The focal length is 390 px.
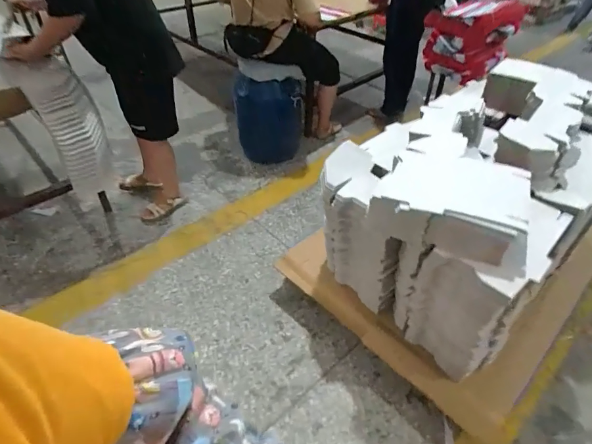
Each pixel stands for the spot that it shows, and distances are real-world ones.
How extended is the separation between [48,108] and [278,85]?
108.8 centimetres

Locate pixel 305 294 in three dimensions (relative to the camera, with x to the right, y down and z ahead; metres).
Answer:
(0.042, 0.290, 1.572)

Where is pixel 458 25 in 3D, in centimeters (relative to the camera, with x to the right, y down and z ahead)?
(77.9, -94.1, 182.9)

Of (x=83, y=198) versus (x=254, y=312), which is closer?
(x=254, y=312)

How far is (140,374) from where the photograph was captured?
1.044 ft

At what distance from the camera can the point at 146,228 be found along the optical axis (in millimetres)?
1876

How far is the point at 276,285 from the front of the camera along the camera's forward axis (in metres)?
1.649

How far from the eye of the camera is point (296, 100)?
226.6 cm

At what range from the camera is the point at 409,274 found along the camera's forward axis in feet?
3.875

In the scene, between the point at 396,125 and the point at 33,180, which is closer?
the point at 396,125

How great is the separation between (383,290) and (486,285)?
0.406 metres

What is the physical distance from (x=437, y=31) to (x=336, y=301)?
1444 millimetres

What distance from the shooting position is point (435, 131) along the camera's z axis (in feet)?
4.030

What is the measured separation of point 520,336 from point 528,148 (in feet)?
2.113

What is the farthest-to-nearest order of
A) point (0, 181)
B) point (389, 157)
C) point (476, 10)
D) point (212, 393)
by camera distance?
1. point (0, 181)
2. point (476, 10)
3. point (389, 157)
4. point (212, 393)

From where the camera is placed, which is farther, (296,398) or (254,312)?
(254,312)

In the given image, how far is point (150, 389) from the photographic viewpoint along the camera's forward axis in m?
0.314

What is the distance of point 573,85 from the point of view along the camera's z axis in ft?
4.205

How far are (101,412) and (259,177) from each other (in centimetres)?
192.3

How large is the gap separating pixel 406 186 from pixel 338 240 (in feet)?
1.148

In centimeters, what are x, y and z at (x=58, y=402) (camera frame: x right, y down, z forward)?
(-13.5, 10.4, 23.6)

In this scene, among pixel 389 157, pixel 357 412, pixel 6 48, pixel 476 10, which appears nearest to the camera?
pixel 389 157

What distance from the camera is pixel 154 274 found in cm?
170.0
